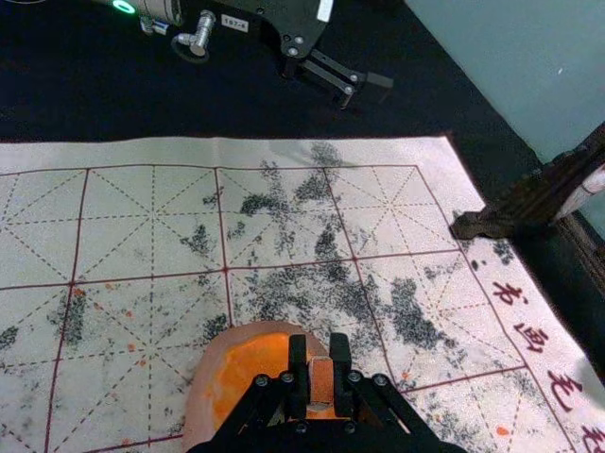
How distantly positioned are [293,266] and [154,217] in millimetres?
110

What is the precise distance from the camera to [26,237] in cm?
25.2

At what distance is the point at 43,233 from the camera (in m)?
0.256

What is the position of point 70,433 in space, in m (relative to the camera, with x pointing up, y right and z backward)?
(-0.108, -0.120, -0.192)

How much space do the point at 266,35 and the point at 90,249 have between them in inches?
7.39

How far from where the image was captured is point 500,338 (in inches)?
10.60

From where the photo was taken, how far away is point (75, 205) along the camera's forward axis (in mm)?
273

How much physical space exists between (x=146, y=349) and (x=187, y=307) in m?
0.035

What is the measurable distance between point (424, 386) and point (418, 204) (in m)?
0.160

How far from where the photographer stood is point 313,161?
1.137ft

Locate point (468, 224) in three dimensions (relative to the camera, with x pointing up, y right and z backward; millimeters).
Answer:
(2, 139, -306)

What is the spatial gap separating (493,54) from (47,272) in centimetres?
52.3

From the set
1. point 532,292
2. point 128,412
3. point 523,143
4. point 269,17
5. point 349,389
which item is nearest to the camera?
point 349,389

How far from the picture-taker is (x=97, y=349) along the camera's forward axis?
0.716 ft

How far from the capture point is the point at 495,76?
0.460 m

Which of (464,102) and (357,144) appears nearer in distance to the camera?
(357,144)

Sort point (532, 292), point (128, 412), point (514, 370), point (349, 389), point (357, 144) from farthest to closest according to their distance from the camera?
point (357, 144) → point (532, 292) → point (514, 370) → point (128, 412) → point (349, 389)

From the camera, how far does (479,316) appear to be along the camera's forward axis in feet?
0.907

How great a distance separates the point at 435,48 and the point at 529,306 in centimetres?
40.5

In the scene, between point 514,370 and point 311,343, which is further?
point 514,370

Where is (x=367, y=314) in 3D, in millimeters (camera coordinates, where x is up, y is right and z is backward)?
(-62, 47, -263)

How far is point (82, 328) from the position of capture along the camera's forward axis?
0.223 m

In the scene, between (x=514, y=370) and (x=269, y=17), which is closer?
(x=269, y=17)
